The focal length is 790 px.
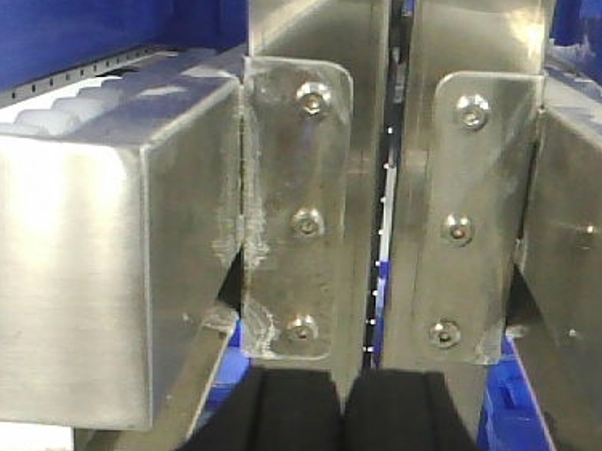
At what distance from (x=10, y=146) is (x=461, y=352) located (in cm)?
22.0

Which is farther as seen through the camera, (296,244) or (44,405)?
(296,244)

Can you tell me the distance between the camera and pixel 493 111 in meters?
0.288

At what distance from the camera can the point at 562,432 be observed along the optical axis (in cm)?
25.5

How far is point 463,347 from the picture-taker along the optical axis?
334 mm

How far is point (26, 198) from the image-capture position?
17.9 cm

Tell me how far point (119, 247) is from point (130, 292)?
11mm

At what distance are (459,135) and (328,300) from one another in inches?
3.50

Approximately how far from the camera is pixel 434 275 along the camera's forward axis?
320 mm

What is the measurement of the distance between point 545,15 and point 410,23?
4.8 centimetres

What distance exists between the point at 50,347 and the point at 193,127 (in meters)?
0.071

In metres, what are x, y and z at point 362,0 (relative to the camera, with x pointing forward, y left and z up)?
(0.287, -0.022, 0.080)

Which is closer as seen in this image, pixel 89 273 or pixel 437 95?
pixel 89 273

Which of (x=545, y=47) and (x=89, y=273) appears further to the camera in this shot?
(x=545, y=47)

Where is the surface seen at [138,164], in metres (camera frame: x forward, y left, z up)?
(0.177, 0.036, 0.013)

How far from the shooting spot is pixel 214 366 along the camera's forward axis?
0.975 ft

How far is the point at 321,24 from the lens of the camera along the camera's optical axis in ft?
0.949

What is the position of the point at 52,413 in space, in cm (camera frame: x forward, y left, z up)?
(19.1, 5.9, -4.5)

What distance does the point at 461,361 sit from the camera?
339 mm

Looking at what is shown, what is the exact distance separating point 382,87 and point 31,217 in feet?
0.514

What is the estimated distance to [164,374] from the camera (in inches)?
7.81
